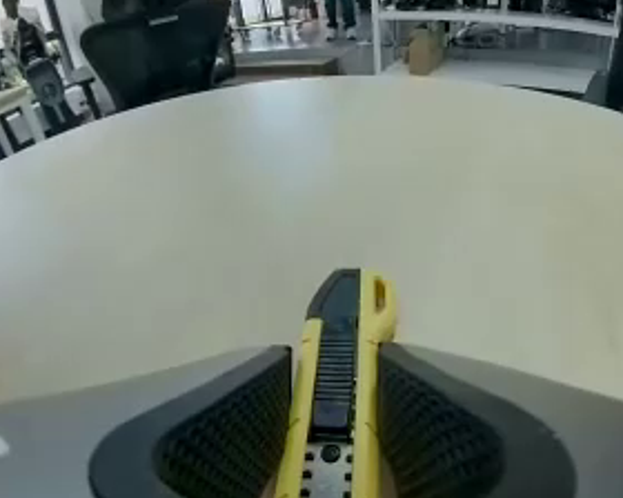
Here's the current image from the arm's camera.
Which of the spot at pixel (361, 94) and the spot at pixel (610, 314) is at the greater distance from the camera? the spot at pixel (361, 94)
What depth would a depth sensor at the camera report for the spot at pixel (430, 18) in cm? It's about 198.6 centimeters away.
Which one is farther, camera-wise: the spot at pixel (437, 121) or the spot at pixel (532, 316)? I'd go with the spot at pixel (437, 121).
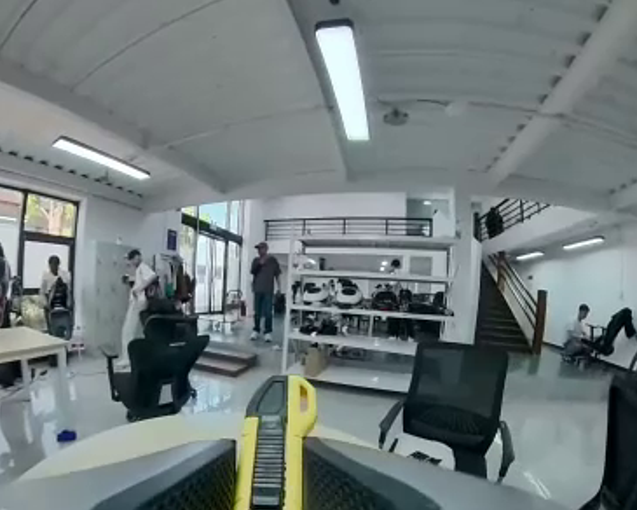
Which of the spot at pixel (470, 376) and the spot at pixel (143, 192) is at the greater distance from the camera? the spot at pixel (143, 192)
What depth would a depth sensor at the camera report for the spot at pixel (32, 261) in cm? It's about 253.4 centimeters away.
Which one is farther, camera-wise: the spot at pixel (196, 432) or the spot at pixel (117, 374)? I'd go with the spot at pixel (117, 374).
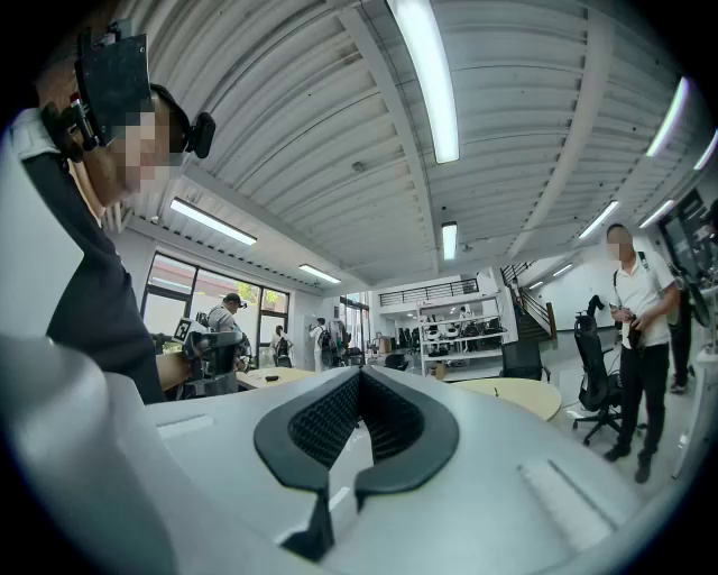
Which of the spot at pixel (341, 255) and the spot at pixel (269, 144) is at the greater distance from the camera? the spot at pixel (341, 255)
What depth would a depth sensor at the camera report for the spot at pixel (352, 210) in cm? It's about 221.7 centimeters away.
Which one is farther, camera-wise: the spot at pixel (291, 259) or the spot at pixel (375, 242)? I'd go with the spot at pixel (291, 259).
